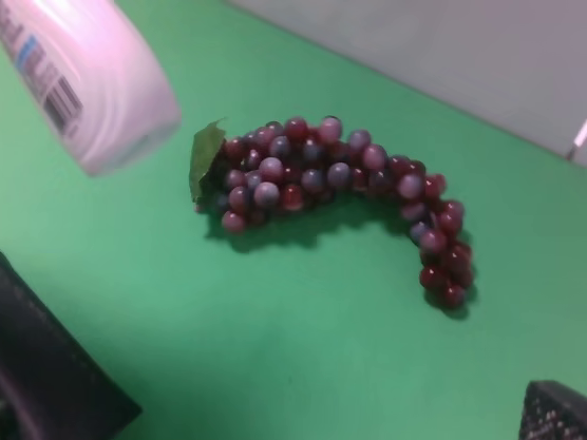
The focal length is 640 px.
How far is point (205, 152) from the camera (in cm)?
46.9
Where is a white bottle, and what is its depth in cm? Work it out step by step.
Position in the image: (93, 74)
Endpoints: (33, 95), (138, 33)
Span in pixels = sqrt((138 - 33)^2 + (95 - 33)^2) = 122 px
True span: about 3.8 cm
Distance = focal length * true span / span in pixels = 640 * 3.8 / 122 = 19.9 cm
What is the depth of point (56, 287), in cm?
45.8
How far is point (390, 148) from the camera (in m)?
0.554
